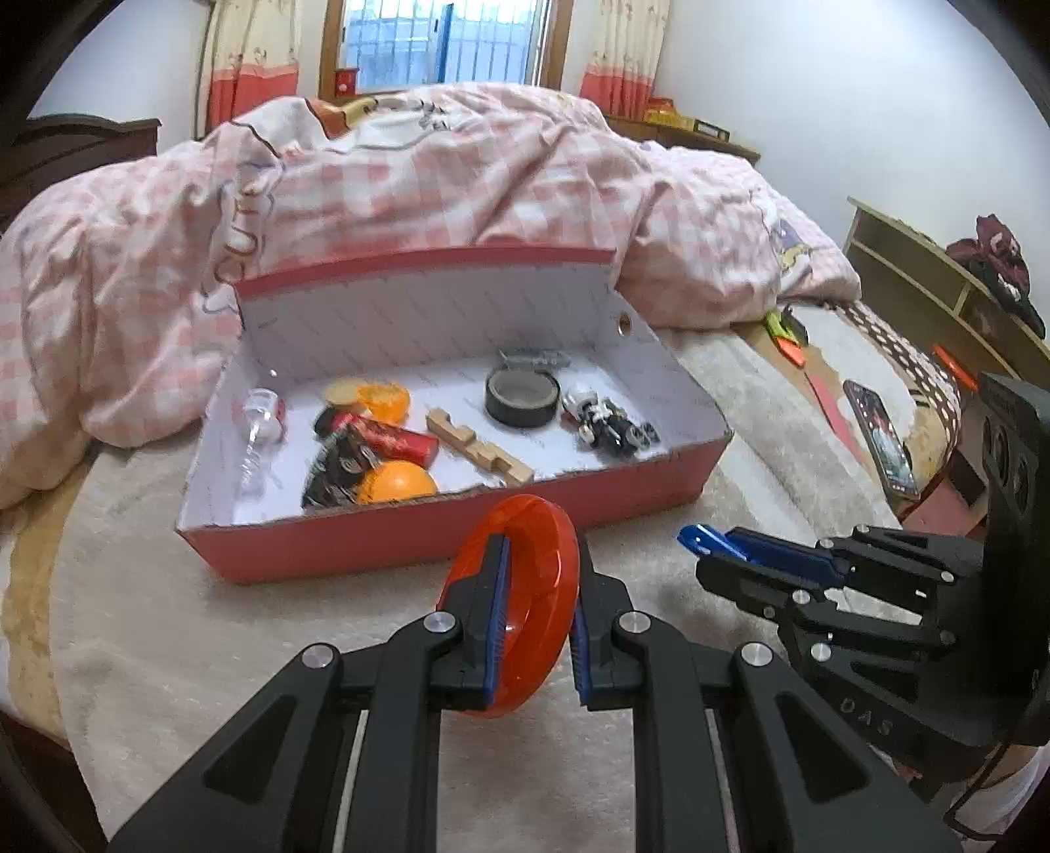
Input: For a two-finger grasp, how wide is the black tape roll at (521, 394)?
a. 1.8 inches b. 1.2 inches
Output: a.
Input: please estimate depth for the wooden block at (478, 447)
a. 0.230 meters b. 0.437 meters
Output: a.
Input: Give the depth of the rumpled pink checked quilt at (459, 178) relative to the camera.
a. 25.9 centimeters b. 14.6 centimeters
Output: a.
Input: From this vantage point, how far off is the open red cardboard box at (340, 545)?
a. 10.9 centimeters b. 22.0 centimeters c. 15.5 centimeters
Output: c.
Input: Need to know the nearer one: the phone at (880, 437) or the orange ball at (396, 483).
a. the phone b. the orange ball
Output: b.
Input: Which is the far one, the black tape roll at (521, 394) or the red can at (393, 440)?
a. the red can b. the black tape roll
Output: b.
